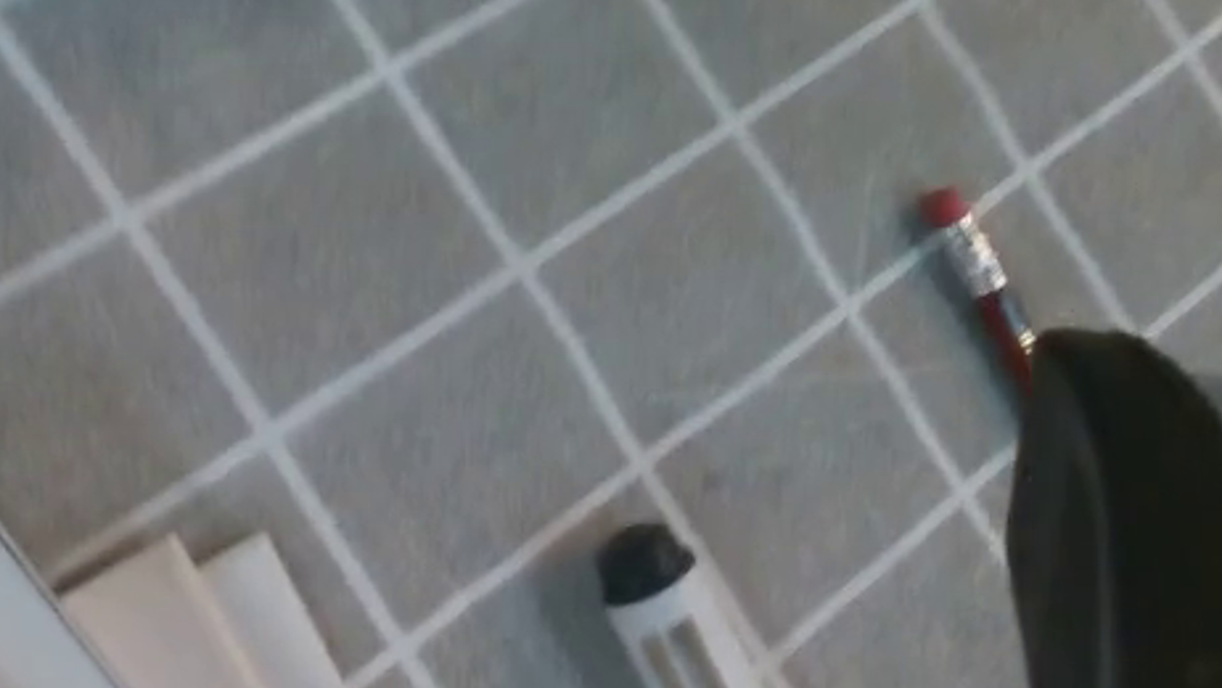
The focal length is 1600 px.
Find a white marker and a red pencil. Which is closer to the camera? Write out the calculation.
White marker: pixel (675, 631), depth ~ 24.1 cm
Red pencil: pixel (979, 273), depth ~ 28.2 cm
Comparison: 24.1 < 28.2
Closer to the camera: white marker
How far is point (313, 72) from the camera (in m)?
0.251
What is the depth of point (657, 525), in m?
0.254
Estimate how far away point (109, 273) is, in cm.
23.4
